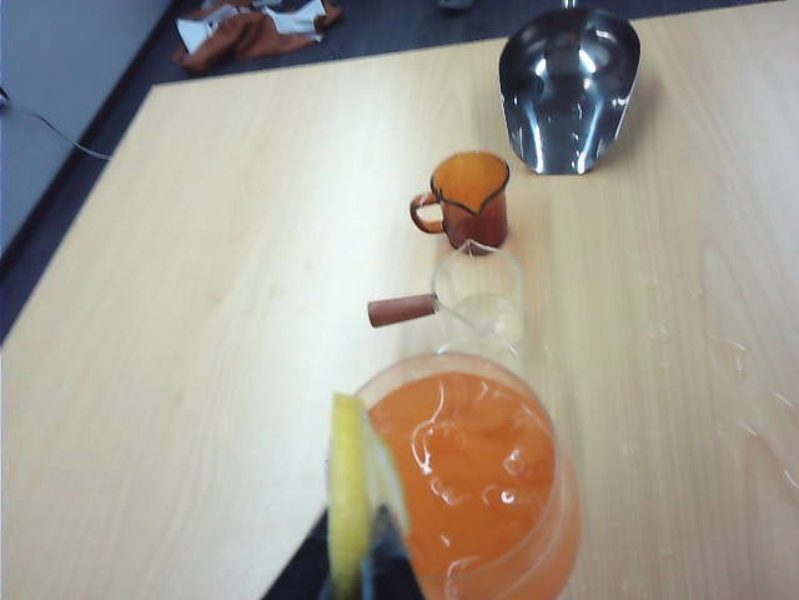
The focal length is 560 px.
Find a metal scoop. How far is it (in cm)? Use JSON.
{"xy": [569, 63], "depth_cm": 53.0}
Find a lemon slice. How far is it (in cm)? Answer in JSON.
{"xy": [353, 506], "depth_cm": 9.6}
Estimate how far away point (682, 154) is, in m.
0.477
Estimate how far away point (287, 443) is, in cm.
39.1
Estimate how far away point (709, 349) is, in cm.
37.1
